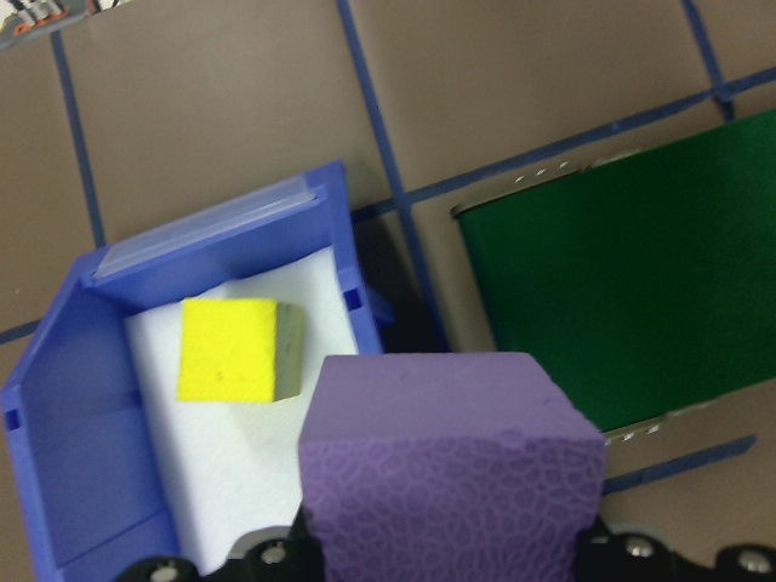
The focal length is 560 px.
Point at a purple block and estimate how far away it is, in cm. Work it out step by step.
Pixel: (454, 467)
Opposite edges: (301, 467), (603, 467)
Apparent size = 603 - 301 = 302 px
Physical size ≈ 6.1 cm
Depth = focal length × physical size / apparent size = 560 × 6.1 / 302 = 11.3 cm
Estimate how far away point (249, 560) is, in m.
0.107
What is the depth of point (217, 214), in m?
0.381
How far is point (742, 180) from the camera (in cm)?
33.0
